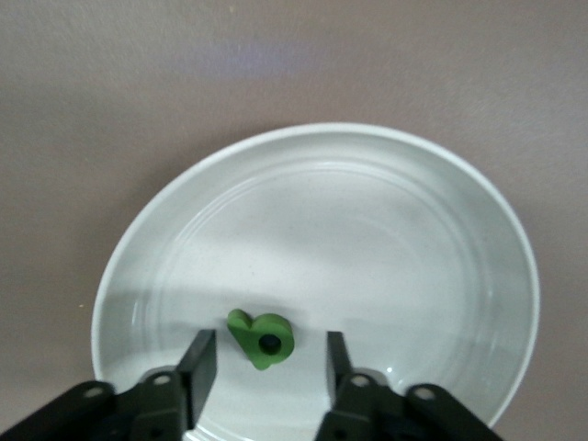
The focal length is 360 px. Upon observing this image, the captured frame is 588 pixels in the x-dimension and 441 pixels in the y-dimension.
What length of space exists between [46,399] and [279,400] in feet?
0.389

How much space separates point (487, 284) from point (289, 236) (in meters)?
0.099

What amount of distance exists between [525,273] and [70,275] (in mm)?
208

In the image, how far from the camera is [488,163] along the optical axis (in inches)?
6.61

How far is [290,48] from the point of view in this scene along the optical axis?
0.477ft

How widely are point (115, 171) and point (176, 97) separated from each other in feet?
0.136

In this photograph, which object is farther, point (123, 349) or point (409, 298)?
point (409, 298)

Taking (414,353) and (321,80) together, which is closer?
(321,80)

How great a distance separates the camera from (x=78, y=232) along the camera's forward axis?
6.20 inches

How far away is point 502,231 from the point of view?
0.155 m

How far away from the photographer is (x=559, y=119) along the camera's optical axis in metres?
0.166

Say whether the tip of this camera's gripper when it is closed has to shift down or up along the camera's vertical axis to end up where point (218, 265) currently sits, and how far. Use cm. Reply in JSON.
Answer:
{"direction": "up", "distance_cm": 4.0}

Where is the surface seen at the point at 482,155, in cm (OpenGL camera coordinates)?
(8.8, 3.1, -16.7)

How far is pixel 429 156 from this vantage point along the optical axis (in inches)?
5.59

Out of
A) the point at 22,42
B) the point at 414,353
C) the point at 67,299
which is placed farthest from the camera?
the point at 414,353

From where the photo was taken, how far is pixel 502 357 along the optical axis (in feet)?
0.579

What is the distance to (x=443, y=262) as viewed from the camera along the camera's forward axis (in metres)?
0.172

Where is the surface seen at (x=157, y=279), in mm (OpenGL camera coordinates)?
(-60, -25, -154)

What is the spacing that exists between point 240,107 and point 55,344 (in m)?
0.145

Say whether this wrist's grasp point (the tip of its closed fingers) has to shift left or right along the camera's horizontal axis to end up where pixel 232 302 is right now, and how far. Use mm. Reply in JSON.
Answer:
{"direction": "left", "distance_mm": 19}

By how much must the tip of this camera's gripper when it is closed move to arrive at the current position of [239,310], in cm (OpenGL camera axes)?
(-1.6, 1.8, -0.4)

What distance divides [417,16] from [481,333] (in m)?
0.153

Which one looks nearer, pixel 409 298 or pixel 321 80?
pixel 321 80

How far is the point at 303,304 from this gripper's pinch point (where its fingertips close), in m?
0.026

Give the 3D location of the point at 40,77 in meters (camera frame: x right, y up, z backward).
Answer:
(-0.101, 0.057, -0.139)

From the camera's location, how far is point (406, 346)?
18.6cm

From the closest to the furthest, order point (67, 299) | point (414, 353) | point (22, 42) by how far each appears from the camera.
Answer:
point (22, 42) → point (67, 299) → point (414, 353)
